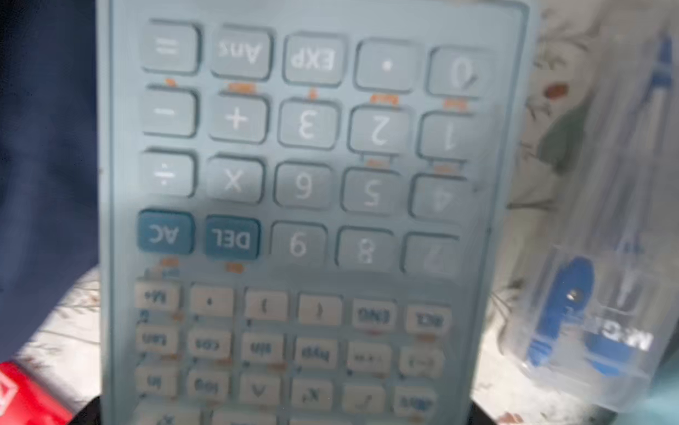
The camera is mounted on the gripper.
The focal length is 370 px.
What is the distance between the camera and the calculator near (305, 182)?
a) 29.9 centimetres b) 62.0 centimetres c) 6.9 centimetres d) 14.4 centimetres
c
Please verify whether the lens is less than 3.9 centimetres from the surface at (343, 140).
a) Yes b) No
b
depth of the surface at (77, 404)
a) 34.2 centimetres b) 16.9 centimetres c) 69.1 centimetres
b
